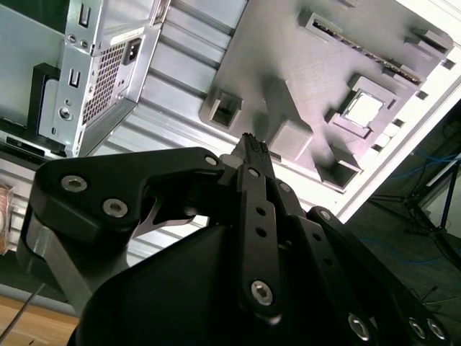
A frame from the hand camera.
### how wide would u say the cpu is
3.6 cm.

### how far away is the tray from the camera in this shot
31.9 cm.

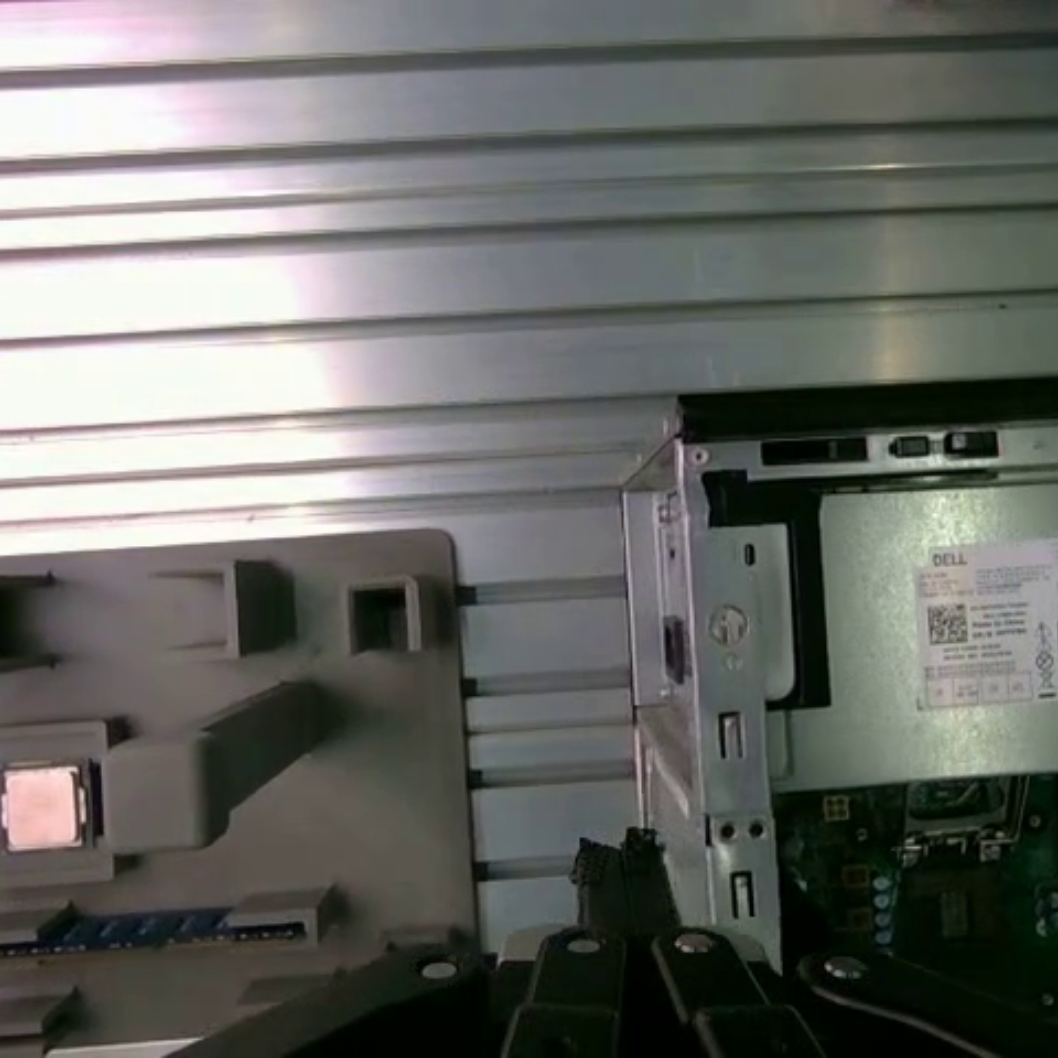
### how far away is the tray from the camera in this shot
36.7 cm.

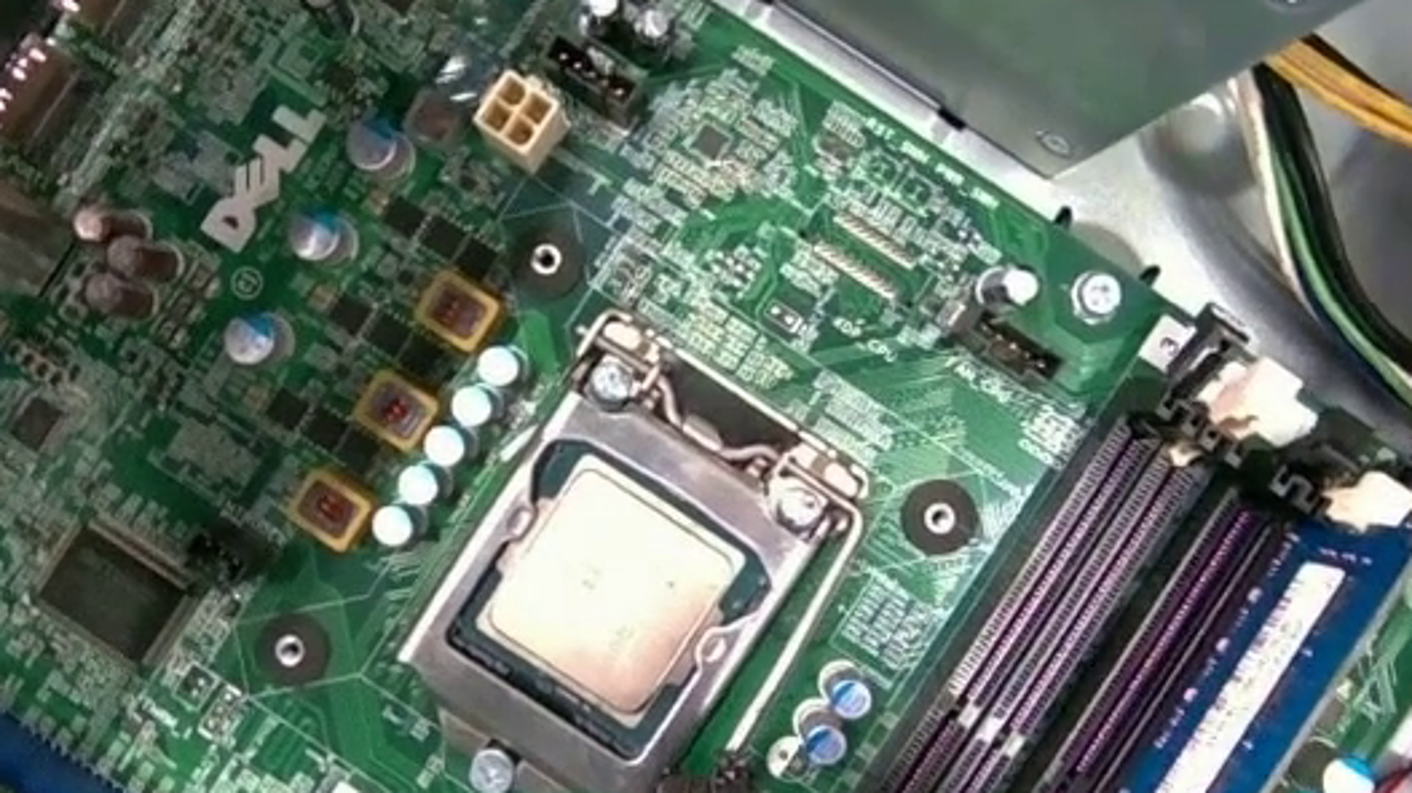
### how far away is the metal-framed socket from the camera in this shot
16.6 cm.

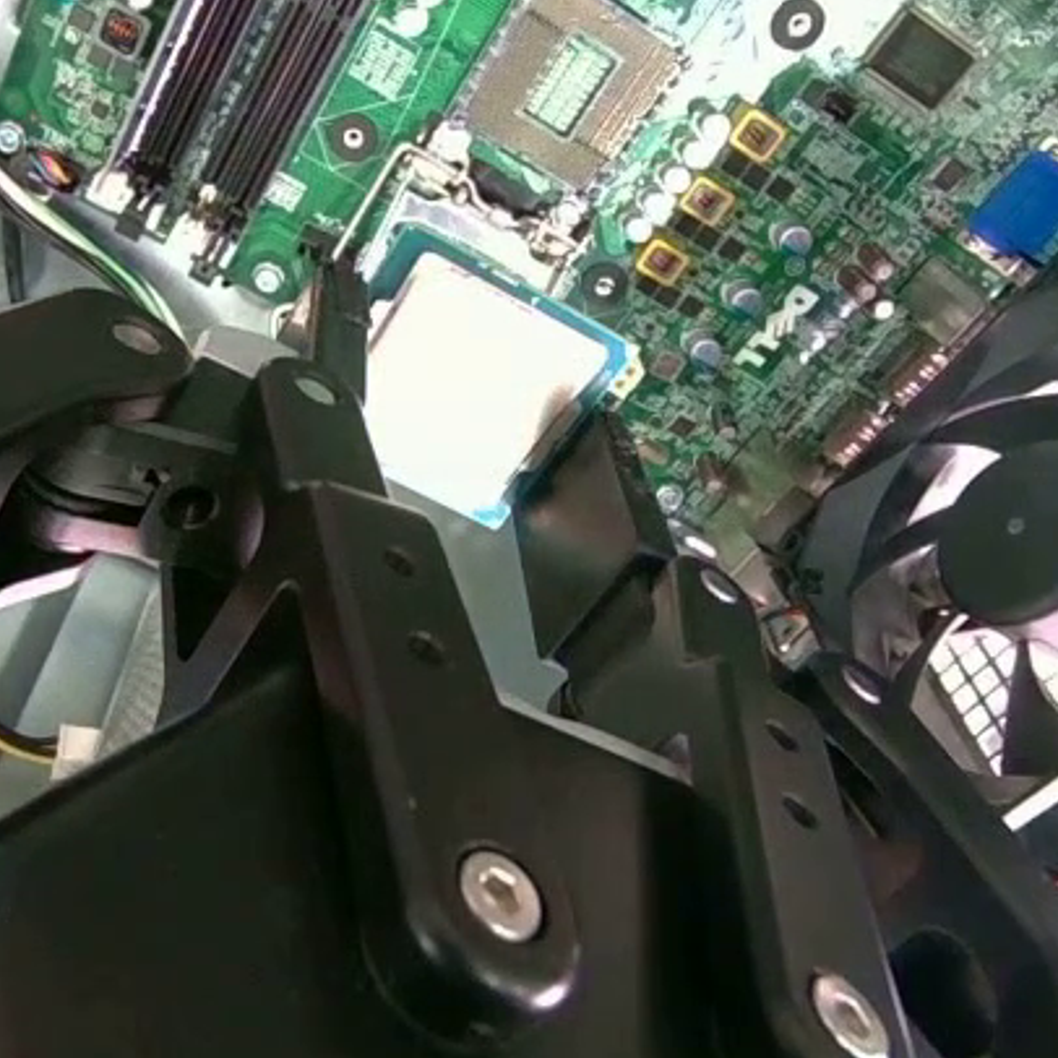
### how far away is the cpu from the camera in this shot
14.8 cm.

